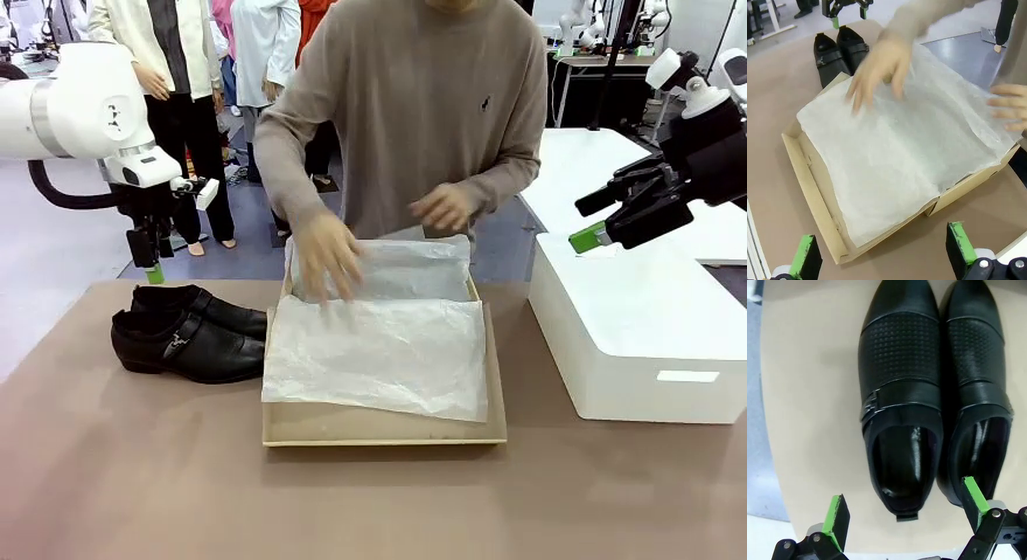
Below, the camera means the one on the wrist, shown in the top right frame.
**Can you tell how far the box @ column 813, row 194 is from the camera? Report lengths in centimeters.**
48 centimeters.

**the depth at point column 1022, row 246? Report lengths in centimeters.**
30 centimeters.

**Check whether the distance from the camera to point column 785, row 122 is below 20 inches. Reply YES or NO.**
NO.

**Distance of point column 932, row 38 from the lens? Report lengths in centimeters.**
245 centimeters.

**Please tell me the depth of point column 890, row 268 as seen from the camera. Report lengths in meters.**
0.42 meters.

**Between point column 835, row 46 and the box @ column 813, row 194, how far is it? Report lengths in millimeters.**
436 millimeters.

